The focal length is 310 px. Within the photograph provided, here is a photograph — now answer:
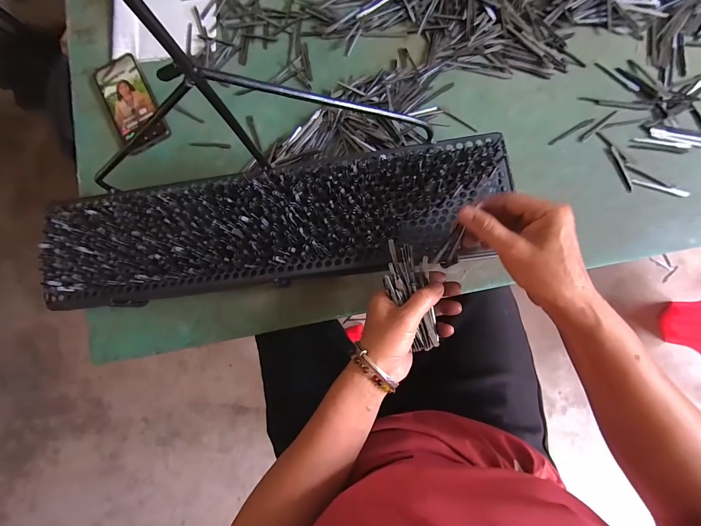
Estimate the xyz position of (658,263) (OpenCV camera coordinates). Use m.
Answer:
(0.972, 0.001, 0.968)

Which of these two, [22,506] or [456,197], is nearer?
[456,197]

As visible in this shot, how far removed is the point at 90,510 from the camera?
104.0 centimetres

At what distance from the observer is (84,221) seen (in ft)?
1.29

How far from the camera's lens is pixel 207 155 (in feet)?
1.57

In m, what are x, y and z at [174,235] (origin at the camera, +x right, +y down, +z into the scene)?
(-0.216, -0.034, 0.376)

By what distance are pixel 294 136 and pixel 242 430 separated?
988mm

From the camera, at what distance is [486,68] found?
0.46 m

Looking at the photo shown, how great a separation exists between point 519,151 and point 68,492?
168.2cm

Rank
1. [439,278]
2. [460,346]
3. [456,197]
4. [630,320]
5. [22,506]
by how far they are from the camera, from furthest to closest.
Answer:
1. [22,506]
2. [630,320]
3. [460,346]
4. [456,197]
5. [439,278]

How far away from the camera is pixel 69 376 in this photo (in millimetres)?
1106

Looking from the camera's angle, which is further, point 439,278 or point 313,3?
point 313,3

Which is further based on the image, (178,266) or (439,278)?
(178,266)

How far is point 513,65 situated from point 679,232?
32.0 cm

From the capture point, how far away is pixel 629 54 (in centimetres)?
43.9

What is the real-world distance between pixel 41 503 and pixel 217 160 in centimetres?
148.6

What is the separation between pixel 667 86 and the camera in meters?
0.42

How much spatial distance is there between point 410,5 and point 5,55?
1.27m

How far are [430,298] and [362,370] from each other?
0.10 meters

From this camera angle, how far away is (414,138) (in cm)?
43.8

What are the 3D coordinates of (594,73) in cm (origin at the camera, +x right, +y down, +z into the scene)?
(34.7, -26.9, 43.7)

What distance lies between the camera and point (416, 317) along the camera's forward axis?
0.983 ft

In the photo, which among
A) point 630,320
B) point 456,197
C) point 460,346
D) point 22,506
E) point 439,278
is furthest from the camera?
point 22,506
